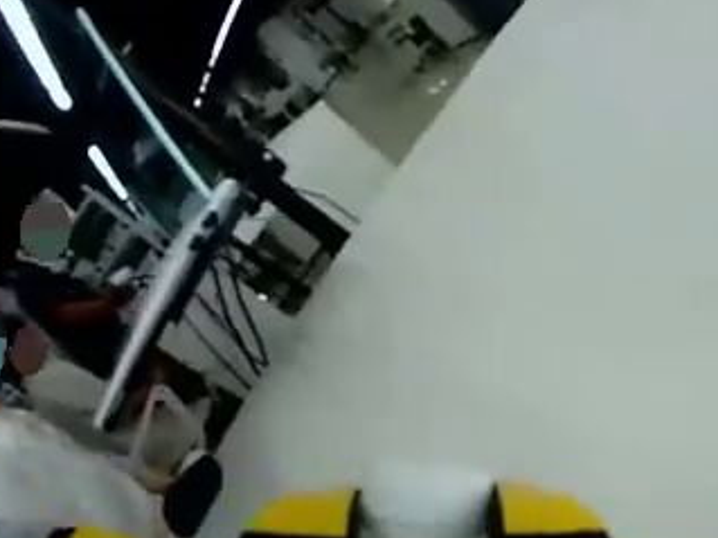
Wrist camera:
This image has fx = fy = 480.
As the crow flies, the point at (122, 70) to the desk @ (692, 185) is 18.0 in.
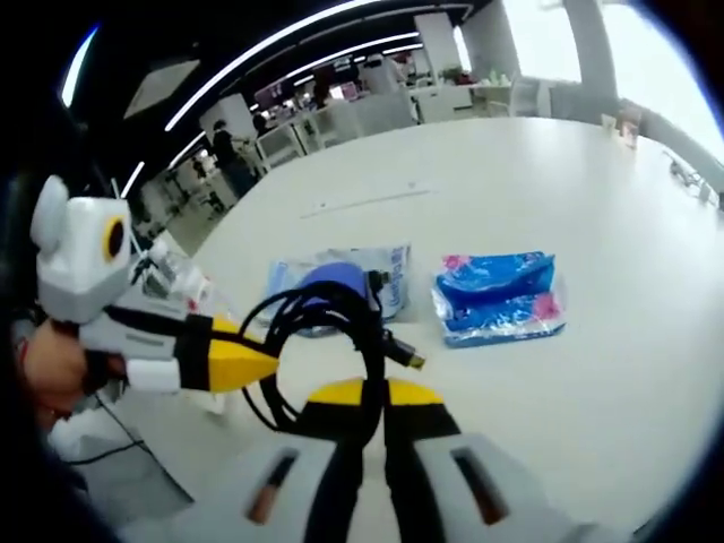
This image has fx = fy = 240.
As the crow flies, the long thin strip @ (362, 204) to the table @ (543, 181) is 14.6 in.
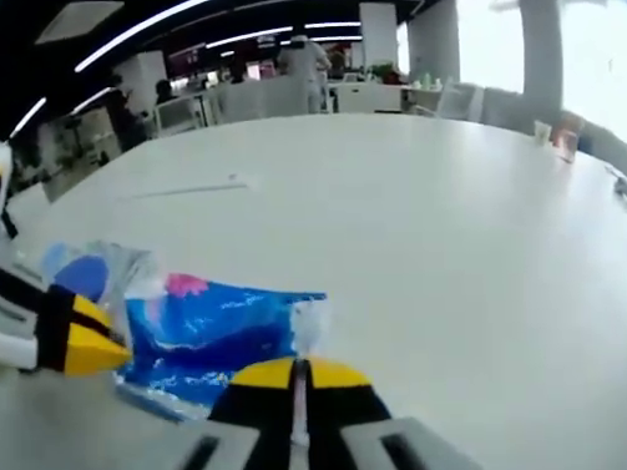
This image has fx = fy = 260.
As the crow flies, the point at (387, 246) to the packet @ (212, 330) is 6.4 in.
